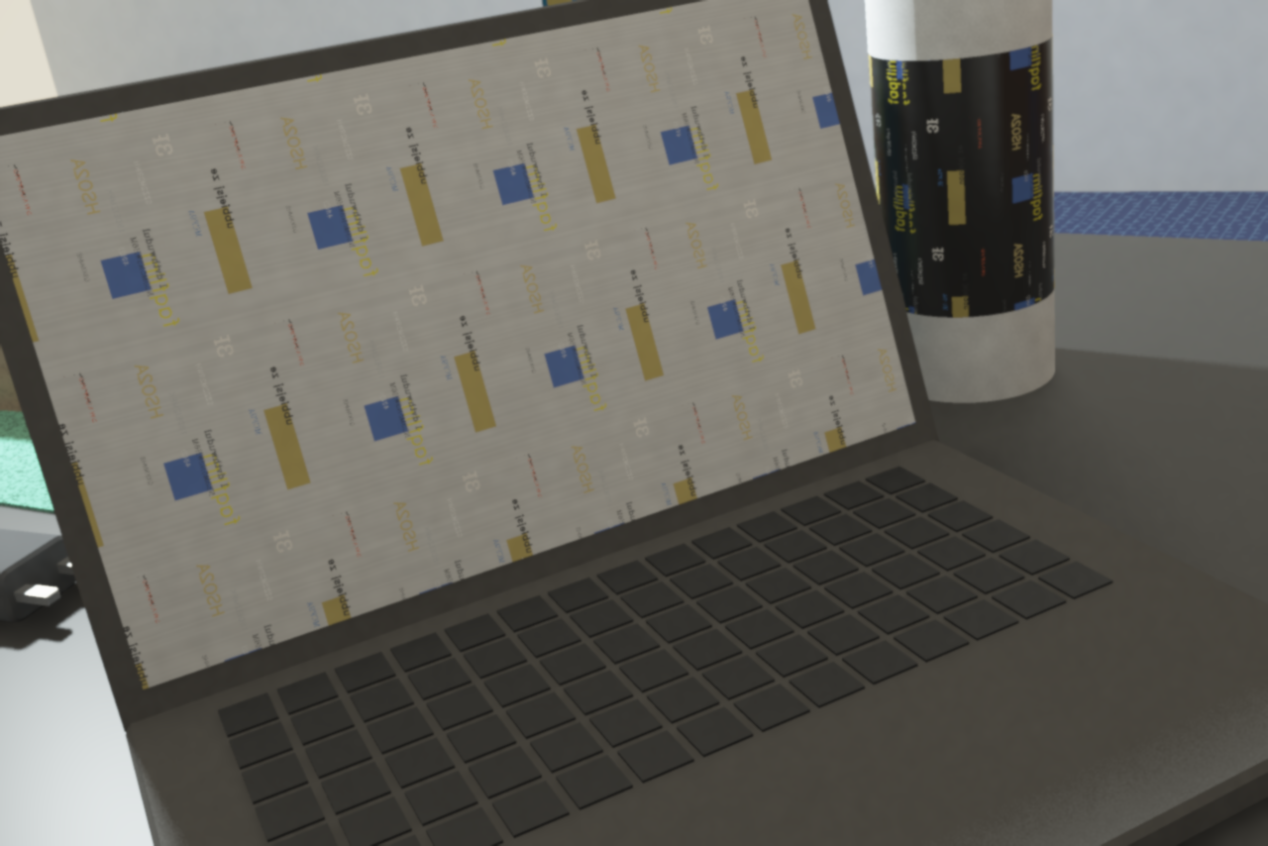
Q1. Work out how far the laptop at column 568, row 467 is from the spot at pixel column 696, row 816. Roughly is fine.
A1. Looks like 16 centimeters.

Q2. Work out how far the spot at pixel column 299, row 482 is from the spot at pixel column 671, row 680. Roughly is fine.
A2. Looks like 14 centimeters.

Q3. Work out how far the spot at pixel column 531, row 279 is from the spot at pixel column 234, row 398. Roughly is fine.
A3. Looks like 11 centimeters.

